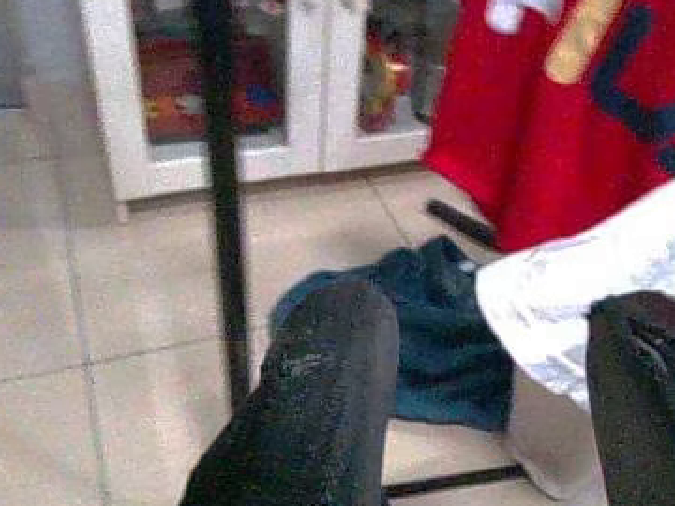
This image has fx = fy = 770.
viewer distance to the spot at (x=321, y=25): 1.26 m.
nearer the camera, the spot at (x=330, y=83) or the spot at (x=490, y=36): The spot at (x=490, y=36).
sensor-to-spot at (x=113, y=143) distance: 1.26 m.
